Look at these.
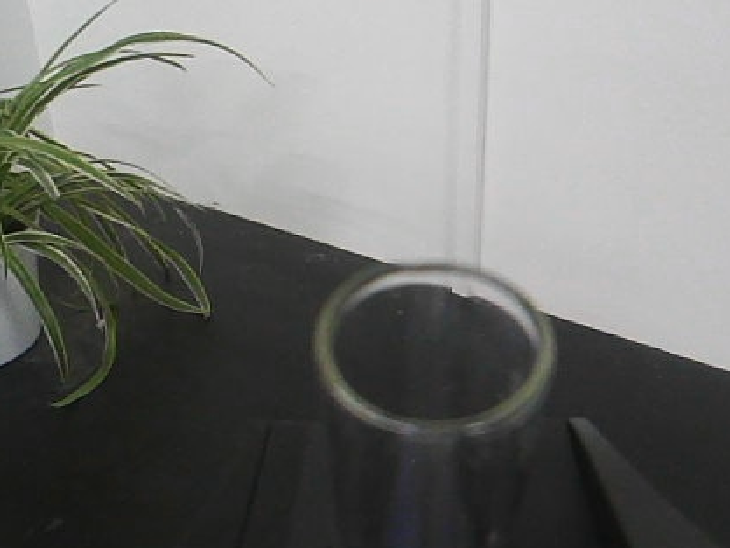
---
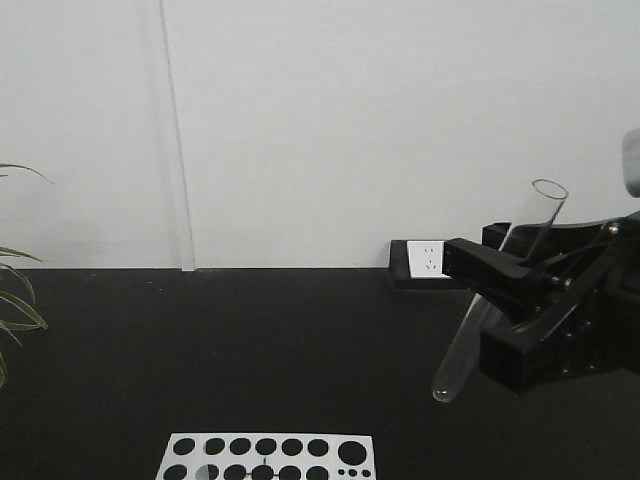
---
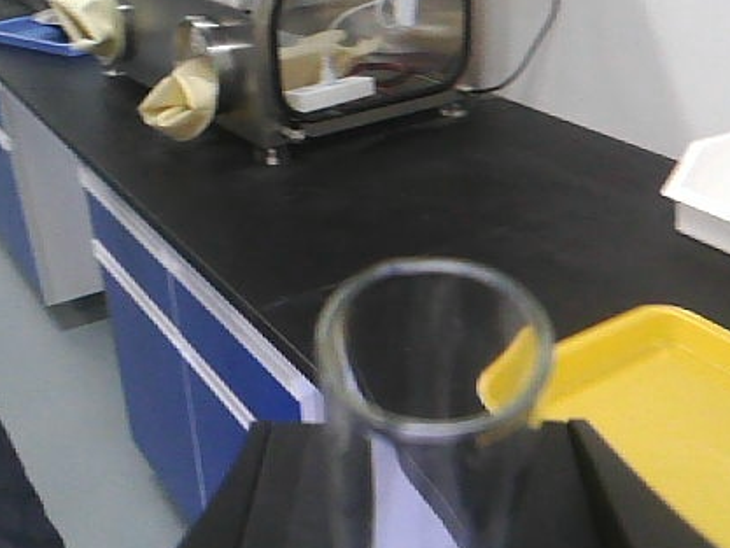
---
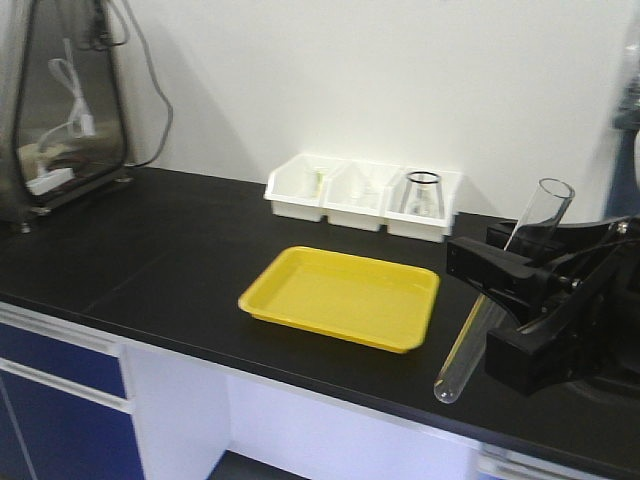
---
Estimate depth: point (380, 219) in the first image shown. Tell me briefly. It's 100.6 cm away.
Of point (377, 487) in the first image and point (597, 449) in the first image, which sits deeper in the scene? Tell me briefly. I think point (597, 449) in the first image.
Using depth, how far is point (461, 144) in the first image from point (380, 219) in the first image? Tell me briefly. Roughly 15.7 cm.
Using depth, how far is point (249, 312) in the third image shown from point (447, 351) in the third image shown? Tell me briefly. About 85.0 cm apart.
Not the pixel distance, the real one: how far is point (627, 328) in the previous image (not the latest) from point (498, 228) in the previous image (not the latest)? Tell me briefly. Around 30.2 cm.
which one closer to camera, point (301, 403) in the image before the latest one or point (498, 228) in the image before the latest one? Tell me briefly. The nearer one is point (301, 403) in the image before the latest one.
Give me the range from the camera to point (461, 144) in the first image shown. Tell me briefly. Around 89.4 cm.
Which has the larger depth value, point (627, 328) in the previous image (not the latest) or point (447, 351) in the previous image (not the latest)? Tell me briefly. Point (627, 328) in the previous image (not the latest), it's more distant.
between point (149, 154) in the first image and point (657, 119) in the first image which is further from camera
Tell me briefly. Farther: point (149, 154) in the first image
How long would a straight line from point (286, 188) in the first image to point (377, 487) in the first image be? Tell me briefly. Estimated: 100.7 cm.
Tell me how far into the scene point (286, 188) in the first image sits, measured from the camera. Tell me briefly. Around 107.8 cm.
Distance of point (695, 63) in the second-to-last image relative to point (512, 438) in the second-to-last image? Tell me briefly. That's roughly 126.6 cm.
